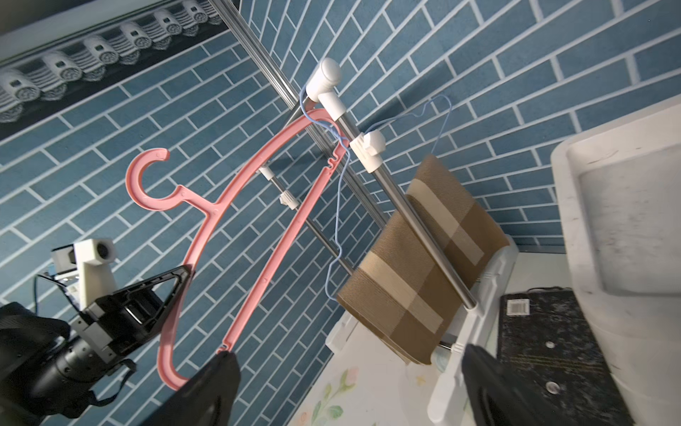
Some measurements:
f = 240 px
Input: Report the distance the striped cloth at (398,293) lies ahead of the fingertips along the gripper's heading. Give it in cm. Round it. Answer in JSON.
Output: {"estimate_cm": 23}
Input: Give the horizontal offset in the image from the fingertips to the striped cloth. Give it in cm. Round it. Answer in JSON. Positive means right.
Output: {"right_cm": 8}
